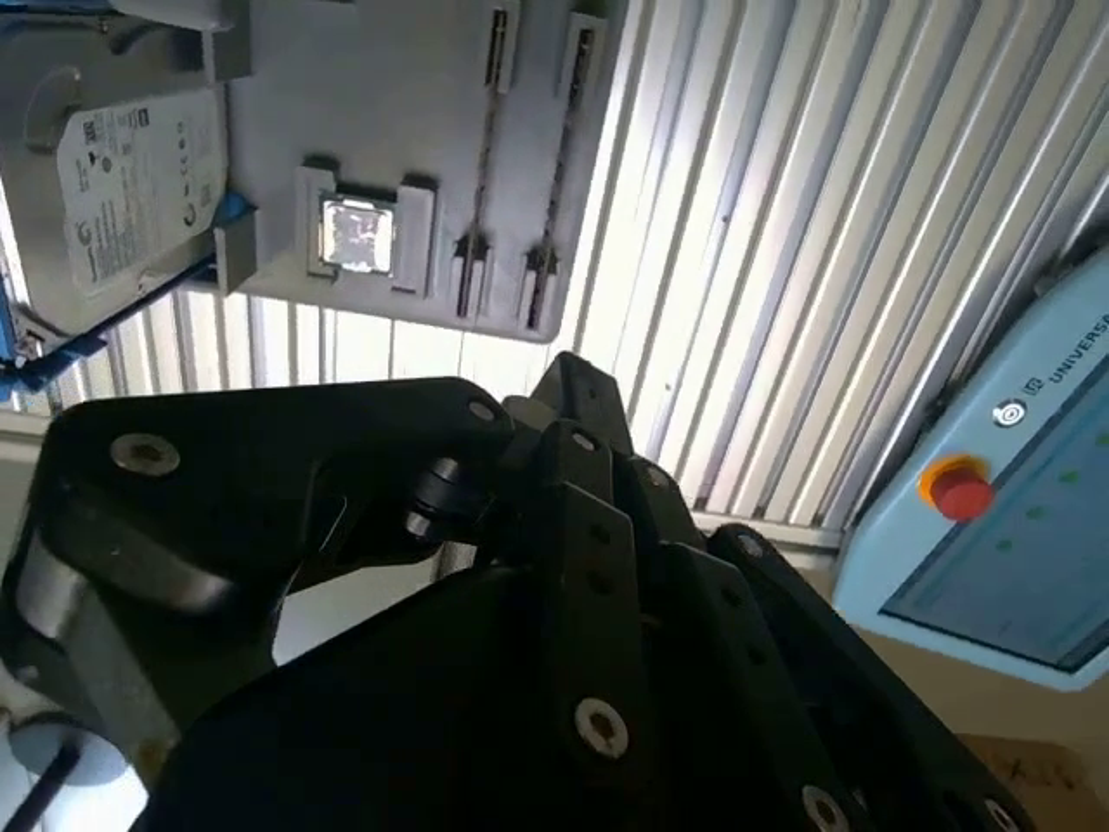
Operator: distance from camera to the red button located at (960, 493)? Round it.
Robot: About 15 in
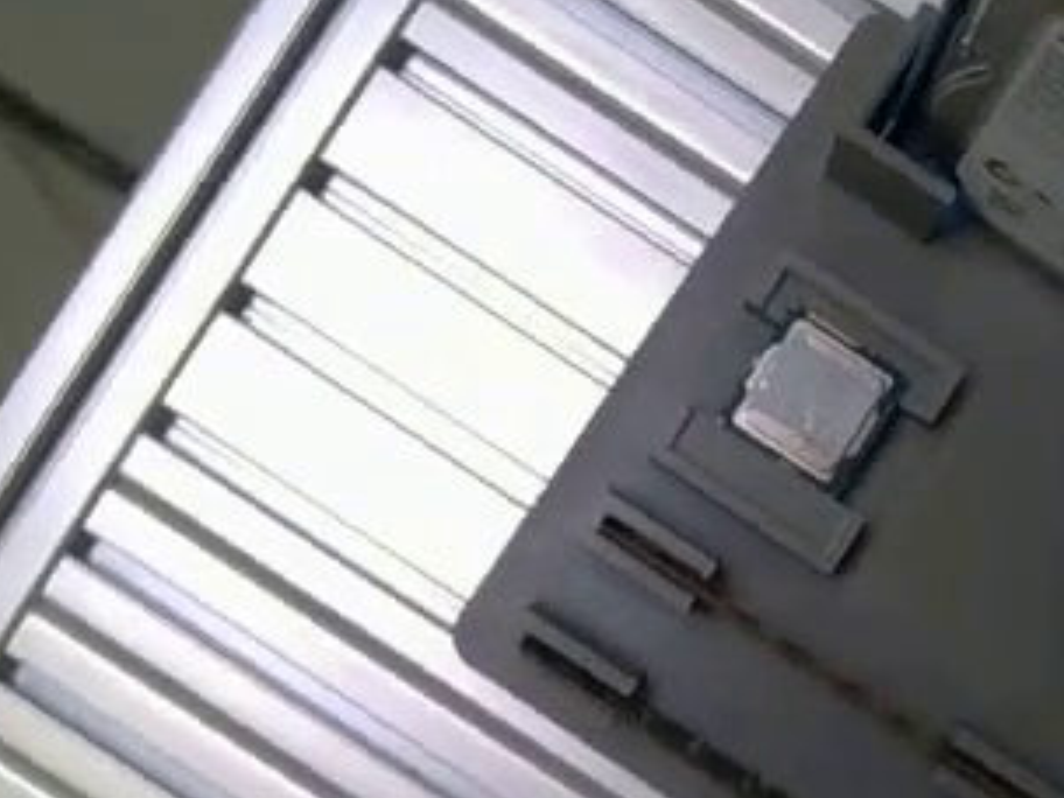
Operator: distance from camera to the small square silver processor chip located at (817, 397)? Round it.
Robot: About 14 in
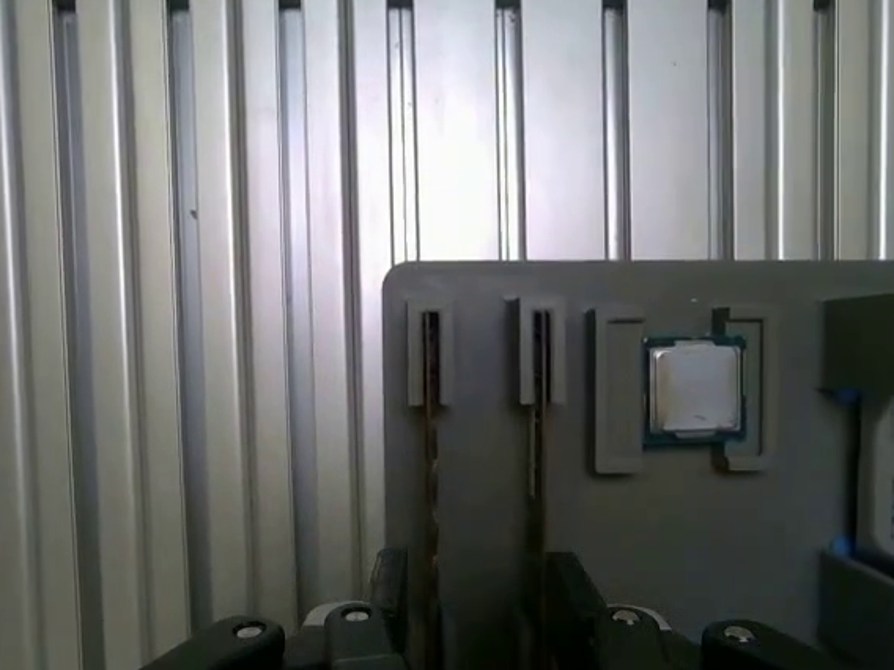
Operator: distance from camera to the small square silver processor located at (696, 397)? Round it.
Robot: About 8 in
